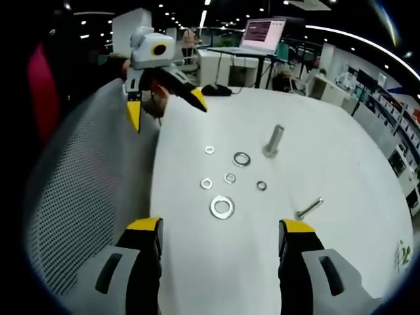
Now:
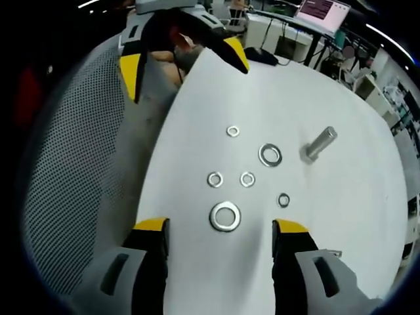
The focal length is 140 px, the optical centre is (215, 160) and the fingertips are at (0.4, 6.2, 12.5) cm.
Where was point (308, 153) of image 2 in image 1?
[269, 150]
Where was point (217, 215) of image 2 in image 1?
[215, 207]
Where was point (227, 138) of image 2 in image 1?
[207, 155]
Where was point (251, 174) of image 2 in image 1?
[231, 174]
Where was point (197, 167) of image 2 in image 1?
[189, 178]
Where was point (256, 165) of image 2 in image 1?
[232, 167]
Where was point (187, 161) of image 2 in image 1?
[181, 176]
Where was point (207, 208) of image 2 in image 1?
[206, 203]
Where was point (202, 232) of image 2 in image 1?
[203, 223]
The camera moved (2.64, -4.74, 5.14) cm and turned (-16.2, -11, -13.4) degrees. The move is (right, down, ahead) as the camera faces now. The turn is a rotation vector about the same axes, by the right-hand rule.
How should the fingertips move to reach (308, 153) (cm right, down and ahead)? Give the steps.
Same point in image 1: (269, 150)
Lens distortion: noticeable, but triangulation still works here
Corrected for the turn = (269, 150) rotated by (16.2, 11, 13.4) degrees = (313, 124)
Parallax in y = 124 − 153 = -29 px
Pixels from centre = 124 − 160 = -36 px
Depth = (focal length × move down − pixels from centre × move ahead) ÷ parallax = (140 × (-4.74) − (-36) × 5.14) ÷ (-29) = (-663.6 − (-185.04)) ÷ (-29) = -478.56 ÷ (-29) = 16.5 cm
Right of the camera ≈ 13.1 cm
Down from the camera ≈ -1.0 cm
From the fingertips = (right, down, depth) − fingertips = (13.1, -1.0, 16.5) − (0.4, 6.2, 12.5) = (12.7, -7.2, 4.0) cm
Would closing now pinch that exact spot? no
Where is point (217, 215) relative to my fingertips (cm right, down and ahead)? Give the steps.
Same point in image 1: (215, 207)
Lens distortion: small
Corrected for the turn = (215, 207) rotated by (16.2, 11, 13.4) degrees = (235, 168)
Parallax in y = 168 − 215 = -47 px
Pixels from centre = 168 − 160 = 8 px
Depth = (focal length × move down − pixels from centre × move ahead) ÷ parallax = (140 × (-4.74) − 8 × 5.14) ÷ (-47) = (-663.6 − 41.12) ÷ (-47) = -704.72 ÷ (-47) = 15.0 cm
Right of the camera ≈ 0.3 cm
Down from the camera ≈ 6.3 cm
From the fingertips = (right, down, depth) − fingertips = (0.3, 6.3, 15.0) − (0.4, 6.2, 12.5) = (-0.1, 0.1, 2.5) cm
Would closing now pinch that exact spot? no
